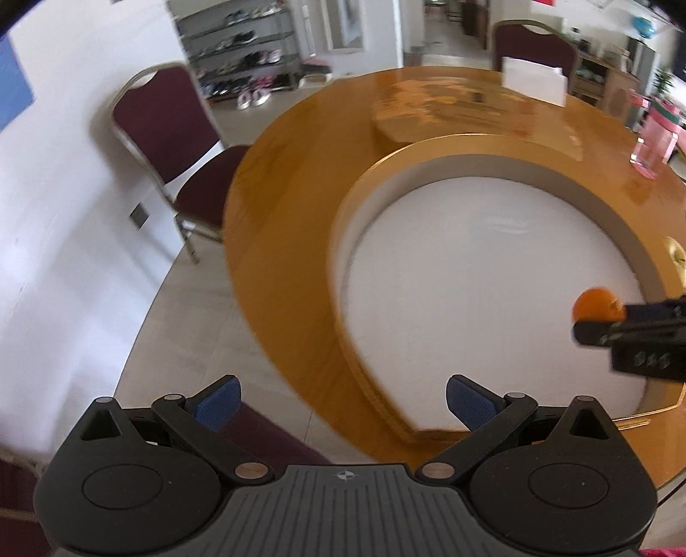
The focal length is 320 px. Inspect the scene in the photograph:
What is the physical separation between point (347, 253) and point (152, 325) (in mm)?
1301

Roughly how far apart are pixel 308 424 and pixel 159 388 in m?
0.630

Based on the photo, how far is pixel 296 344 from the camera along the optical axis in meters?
0.283

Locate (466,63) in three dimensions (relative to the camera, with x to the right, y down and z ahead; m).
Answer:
(1.306, -2.604, 2.618)

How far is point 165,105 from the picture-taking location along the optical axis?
891mm

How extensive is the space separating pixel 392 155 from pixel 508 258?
0.154 meters

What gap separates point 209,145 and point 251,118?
4.699ft

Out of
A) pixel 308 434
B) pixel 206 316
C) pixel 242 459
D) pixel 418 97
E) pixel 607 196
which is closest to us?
pixel 242 459

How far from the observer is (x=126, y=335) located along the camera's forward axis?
115.7cm

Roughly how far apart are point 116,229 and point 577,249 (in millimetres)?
1434

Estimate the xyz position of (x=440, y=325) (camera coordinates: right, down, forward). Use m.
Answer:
(0.079, 0.022, 0.263)

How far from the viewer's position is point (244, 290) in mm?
322

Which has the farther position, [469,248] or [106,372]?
[106,372]

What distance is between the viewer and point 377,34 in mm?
2061

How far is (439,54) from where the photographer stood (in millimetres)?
2896

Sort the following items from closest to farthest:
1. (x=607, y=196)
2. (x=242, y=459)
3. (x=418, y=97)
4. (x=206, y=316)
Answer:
1. (x=242, y=459)
2. (x=607, y=196)
3. (x=418, y=97)
4. (x=206, y=316)

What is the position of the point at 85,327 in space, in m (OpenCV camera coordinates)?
(-1.019, 0.106, 0.927)

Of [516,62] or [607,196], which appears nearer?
[607,196]

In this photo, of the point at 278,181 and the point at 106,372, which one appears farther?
the point at 106,372

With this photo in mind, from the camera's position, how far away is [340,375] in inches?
10.33

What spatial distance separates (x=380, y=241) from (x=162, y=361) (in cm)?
118.3

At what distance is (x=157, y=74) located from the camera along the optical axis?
0.798 m

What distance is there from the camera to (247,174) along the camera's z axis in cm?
43.8
